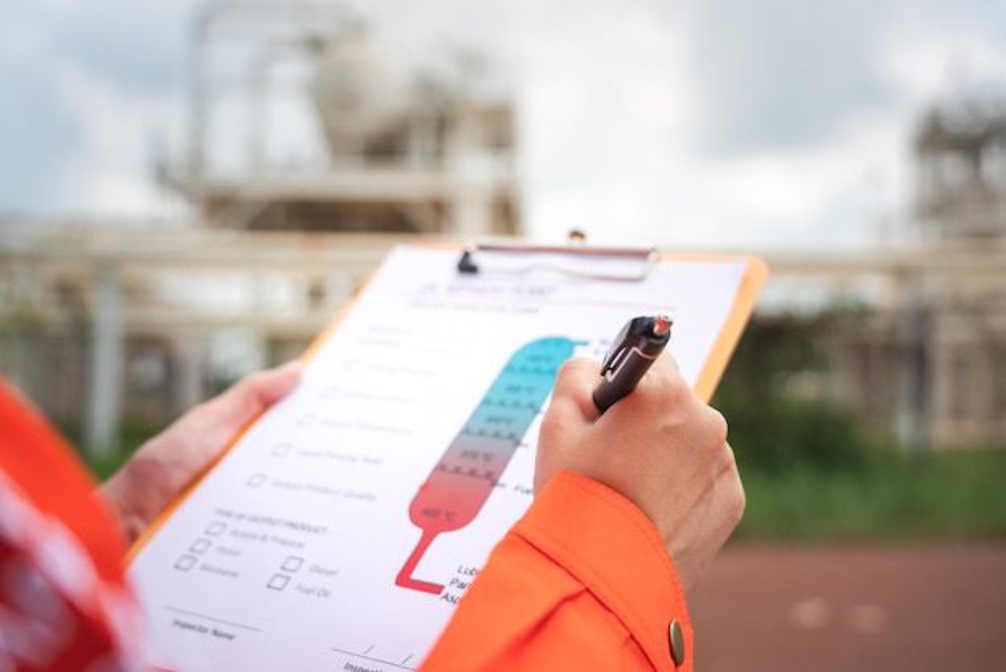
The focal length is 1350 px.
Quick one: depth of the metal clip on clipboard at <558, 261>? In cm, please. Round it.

~77 cm

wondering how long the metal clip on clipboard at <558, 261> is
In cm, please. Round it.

~11 cm

